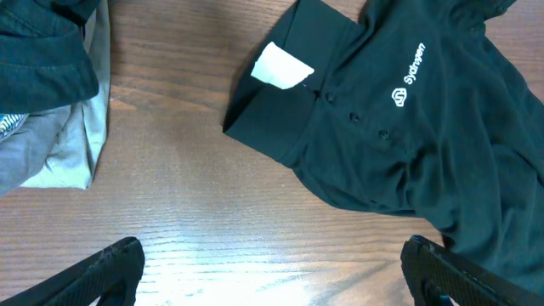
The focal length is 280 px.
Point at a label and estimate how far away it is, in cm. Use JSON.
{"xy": [282, 65], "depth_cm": 31.2}
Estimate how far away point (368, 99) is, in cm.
33.4
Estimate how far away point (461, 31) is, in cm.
37.5
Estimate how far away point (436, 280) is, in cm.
7.8
